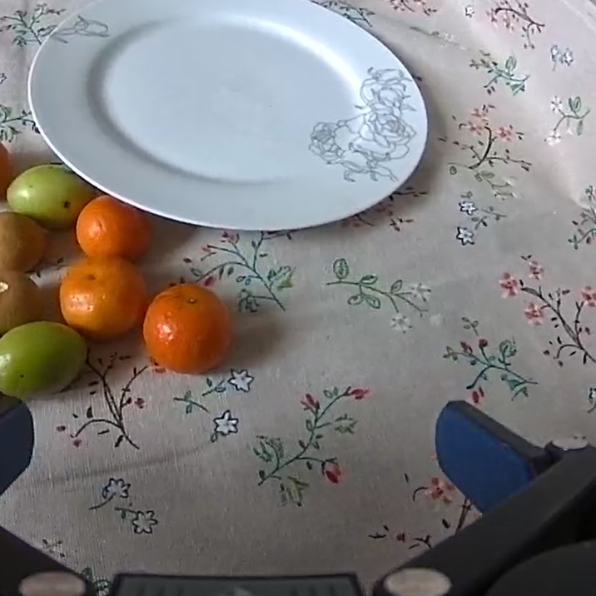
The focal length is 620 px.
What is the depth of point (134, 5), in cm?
34.5
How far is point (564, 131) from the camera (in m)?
0.323
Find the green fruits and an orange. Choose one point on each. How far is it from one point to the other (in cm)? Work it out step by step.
Green fruits: at (37, 359), depth ≈ 20.4 cm
Orange: at (186, 327), depth ≈ 21.5 cm
Difference in the image plane ≈ 5.2 cm
Depth difference = 21.5 - 20.4 = 1.1 cm
Straight-line distance = √(difference in the image plane² + depth difference²) = √(5.2² + 1.1²) = 5.3 cm
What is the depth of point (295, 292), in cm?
25.8
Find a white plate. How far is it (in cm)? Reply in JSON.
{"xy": [151, 101], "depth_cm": 30.5}
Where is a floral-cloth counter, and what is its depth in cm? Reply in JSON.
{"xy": [534, 284], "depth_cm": 26.9}
